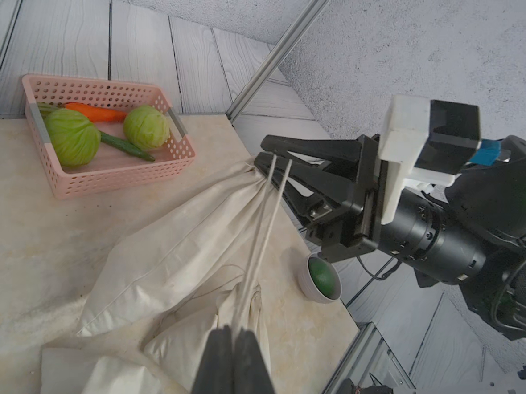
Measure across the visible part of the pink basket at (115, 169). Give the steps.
True size ≈ 20.2 cm
Edge pixels: (100, 79), (120, 187)
Apparent size = sqrt((120 - 100)^2 + (187 - 79)^2) = 110 px
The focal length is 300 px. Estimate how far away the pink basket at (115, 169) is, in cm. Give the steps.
Distance from the camera = focal length * true size / apparent size = 300 * 20.2 / 110 = 55.1 cm
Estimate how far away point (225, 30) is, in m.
0.85
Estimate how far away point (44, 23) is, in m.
0.56
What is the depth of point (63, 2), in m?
0.60
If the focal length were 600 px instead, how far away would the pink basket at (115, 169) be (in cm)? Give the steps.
Distance from the camera = focal length * true size / apparent size = 600 * 20.2 / 110 = 110.2 cm
